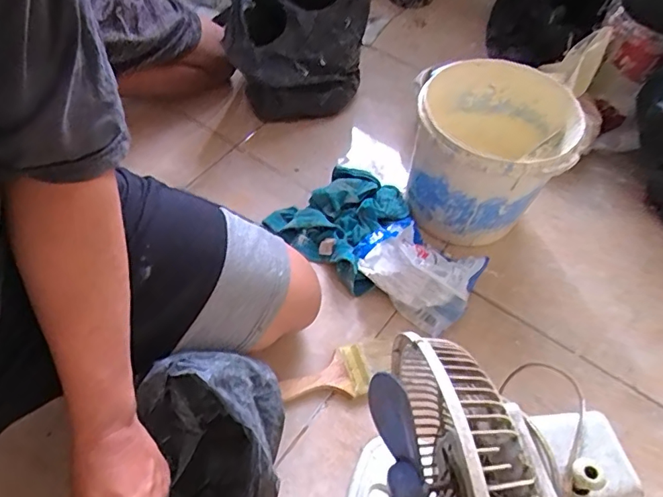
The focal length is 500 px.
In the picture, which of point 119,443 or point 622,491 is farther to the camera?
point 119,443

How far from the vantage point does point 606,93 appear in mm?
897

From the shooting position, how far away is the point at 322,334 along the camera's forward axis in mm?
695

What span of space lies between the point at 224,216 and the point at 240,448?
0.864 ft

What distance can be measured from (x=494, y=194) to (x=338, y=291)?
248 millimetres

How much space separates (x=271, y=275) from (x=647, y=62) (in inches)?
29.66

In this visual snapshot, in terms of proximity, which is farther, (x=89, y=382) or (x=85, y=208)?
(x=89, y=382)

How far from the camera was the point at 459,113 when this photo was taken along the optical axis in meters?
0.852

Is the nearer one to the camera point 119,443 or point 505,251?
point 119,443

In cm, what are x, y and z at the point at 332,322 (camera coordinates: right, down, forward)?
(0.1, 10.4, 70.9)

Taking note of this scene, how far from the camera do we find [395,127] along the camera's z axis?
0.929m

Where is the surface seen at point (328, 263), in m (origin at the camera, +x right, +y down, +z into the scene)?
(-0.005, 0.022, 0.743)

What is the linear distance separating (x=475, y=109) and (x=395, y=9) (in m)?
0.482

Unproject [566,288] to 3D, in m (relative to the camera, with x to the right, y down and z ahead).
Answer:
(0.338, 0.058, 0.753)

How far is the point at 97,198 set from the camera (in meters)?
0.351

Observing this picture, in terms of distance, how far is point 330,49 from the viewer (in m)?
0.844

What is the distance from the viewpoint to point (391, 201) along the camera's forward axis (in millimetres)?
787

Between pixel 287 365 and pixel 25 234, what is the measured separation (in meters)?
0.375

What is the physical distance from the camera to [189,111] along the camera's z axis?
0.901 meters

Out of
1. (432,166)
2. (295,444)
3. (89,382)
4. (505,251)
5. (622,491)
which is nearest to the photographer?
(622,491)

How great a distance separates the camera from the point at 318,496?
1.873 feet

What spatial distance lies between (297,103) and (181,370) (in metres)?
0.592

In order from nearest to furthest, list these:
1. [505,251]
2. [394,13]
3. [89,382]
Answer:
[89,382] → [505,251] → [394,13]
